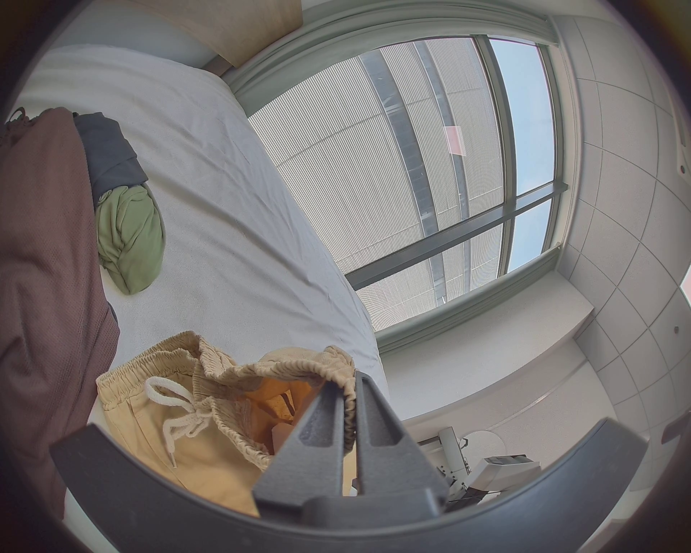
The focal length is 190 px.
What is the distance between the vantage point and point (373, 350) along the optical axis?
48.07 inches

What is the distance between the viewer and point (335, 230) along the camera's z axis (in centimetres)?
132.6

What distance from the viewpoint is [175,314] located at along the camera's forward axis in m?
0.189

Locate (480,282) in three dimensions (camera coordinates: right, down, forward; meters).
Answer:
(1.481, 0.063, 1.762)

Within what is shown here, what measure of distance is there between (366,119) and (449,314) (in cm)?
185.0

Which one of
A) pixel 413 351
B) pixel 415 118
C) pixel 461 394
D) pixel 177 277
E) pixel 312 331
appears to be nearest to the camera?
pixel 177 277

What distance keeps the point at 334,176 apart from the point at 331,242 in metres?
0.477

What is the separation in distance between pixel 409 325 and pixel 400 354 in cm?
44.5

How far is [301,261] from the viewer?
68.8 cm

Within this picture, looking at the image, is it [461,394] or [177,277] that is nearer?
[177,277]

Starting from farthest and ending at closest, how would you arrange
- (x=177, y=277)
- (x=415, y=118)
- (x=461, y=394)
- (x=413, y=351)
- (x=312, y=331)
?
(x=413, y=351)
(x=461, y=394)
(x=415, y=118)
(x=312, y=331)
(x=177, y=277)

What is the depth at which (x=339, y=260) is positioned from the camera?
149.0cm

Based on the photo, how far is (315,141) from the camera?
36.84 inches

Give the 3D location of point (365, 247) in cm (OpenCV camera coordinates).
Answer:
(16.2, -23.0, 145.1)

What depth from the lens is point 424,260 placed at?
56.58 inches

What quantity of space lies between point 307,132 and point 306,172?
9.45 inches

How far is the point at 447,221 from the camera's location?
139.8cm

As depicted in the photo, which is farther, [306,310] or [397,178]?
[397,178]

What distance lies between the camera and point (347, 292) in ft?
3.905

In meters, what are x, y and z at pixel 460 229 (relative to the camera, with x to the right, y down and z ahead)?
(0.961, -0.390, 1.376)

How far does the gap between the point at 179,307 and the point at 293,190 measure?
3.560 ft

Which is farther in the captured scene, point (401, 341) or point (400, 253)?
point (401, 341)

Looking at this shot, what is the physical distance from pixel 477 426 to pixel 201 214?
2.913m
